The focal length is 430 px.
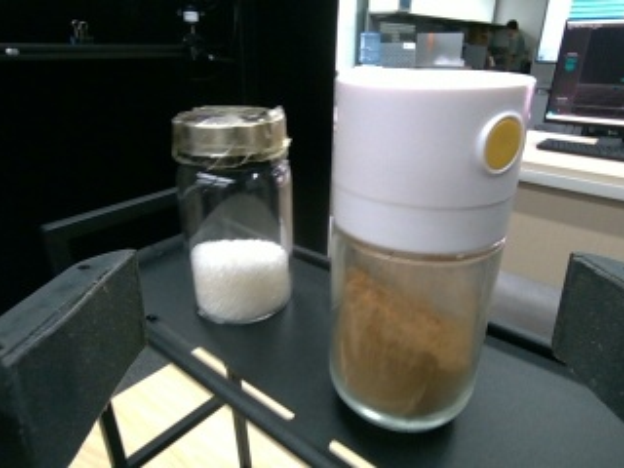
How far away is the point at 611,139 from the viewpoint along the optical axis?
165.1 cm

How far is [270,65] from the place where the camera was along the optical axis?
4.399ft

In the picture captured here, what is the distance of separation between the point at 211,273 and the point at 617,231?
58.05 inches

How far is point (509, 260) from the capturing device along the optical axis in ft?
5.103

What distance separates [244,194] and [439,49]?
5.615 meters

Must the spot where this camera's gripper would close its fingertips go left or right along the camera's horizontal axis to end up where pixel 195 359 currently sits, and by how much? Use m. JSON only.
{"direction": "left", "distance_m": 0.064}

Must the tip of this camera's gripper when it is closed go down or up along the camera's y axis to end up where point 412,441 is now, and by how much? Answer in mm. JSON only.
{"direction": "down", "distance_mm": 77}

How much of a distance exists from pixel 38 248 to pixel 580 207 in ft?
5.472

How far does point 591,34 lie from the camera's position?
1.564 metres

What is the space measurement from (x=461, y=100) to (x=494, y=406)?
0.134 meters

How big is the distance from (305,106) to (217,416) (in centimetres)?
112.2

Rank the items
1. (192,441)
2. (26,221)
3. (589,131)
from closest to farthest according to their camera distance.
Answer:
(192,441)
(26,221)
(589,131)

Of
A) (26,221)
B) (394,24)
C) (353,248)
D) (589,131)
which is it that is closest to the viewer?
(353,248)

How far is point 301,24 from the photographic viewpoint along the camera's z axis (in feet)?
4.328

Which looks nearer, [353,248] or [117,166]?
[353,248]

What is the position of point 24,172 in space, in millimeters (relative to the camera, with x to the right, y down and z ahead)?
(-783, -167, 1138)

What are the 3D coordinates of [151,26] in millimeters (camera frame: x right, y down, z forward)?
(-479, -618, 1249)

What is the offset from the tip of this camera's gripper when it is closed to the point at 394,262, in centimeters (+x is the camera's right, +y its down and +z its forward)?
(2.1, 0.3, 3.3)

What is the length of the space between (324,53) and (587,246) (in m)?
1.063

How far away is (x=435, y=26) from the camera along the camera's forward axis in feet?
17.237

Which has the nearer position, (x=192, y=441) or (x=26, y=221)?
(x=192, y=441)

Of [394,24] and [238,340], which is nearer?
[238,340]

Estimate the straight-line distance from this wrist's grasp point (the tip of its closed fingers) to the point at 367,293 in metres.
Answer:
0.046

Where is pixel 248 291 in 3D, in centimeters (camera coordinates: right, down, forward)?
(-3.4, 3.1, 22.5)

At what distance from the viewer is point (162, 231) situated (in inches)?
58.29

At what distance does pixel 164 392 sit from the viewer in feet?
1.942

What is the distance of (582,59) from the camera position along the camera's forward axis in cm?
160.1
